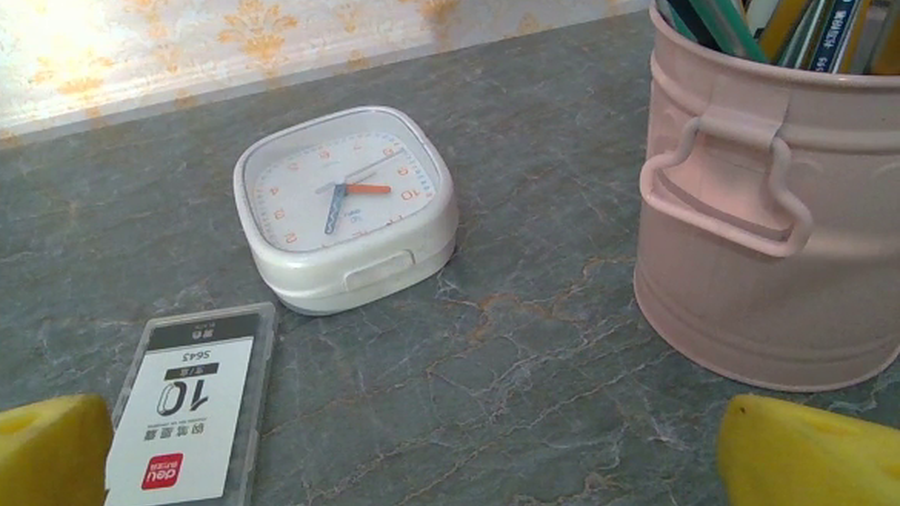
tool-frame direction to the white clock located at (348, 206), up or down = down
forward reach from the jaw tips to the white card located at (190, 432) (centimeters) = 8
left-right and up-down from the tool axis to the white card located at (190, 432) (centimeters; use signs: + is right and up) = [-8, -9]
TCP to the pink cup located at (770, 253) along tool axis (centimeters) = 7
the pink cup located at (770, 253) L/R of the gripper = right
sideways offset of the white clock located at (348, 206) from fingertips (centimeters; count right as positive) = -3
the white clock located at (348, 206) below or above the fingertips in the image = above
